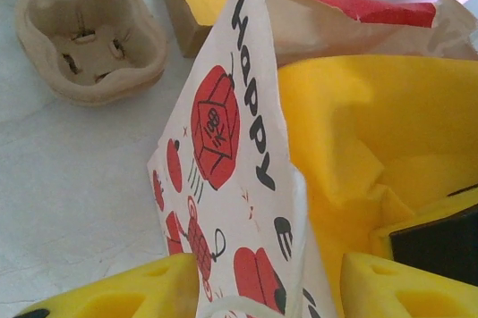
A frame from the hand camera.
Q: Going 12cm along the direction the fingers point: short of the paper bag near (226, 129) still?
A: no
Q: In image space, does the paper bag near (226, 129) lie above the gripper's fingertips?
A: yes
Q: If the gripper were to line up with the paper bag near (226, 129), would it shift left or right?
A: left
